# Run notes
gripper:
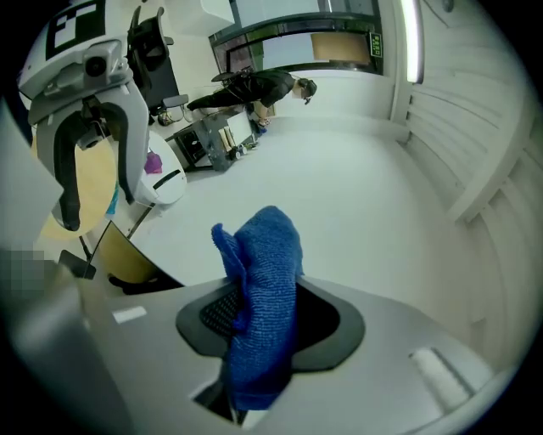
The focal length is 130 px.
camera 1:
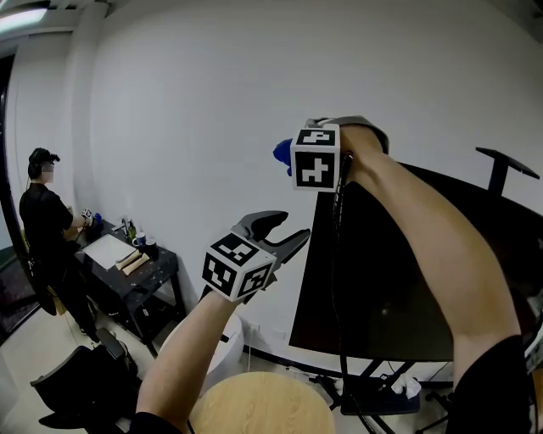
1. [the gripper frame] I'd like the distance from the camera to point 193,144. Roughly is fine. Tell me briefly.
Somewhere near 117 centimeters.
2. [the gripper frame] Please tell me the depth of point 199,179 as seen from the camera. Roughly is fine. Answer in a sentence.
I'd say 118 centimeters.
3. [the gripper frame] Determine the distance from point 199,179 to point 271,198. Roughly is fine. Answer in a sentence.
My estimate is 82 centimeters.
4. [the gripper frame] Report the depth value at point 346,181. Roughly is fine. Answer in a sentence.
Its depth is about 88 centimeters.
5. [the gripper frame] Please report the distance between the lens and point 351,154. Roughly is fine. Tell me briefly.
109 centimeters.
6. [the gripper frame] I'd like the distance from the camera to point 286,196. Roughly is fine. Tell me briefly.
Estimated at 88 centimeters.
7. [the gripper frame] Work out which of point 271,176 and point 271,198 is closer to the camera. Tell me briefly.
point 271,198
